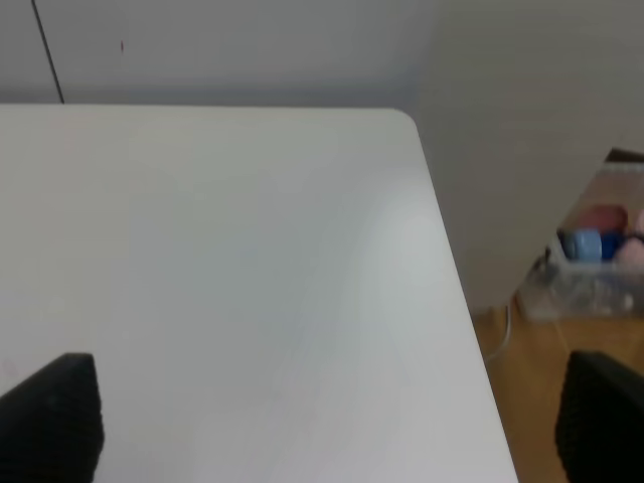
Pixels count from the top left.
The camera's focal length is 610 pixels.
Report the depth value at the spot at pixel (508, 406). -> around 134.2 centimetres
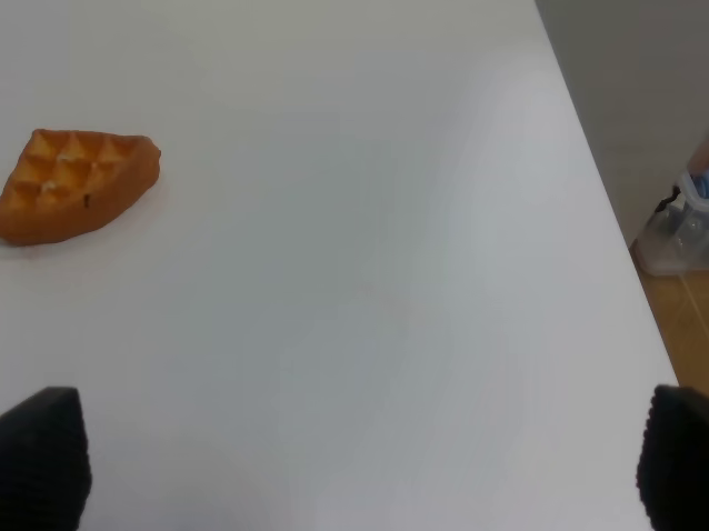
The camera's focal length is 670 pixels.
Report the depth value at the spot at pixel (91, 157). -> around 41.9 centimetres
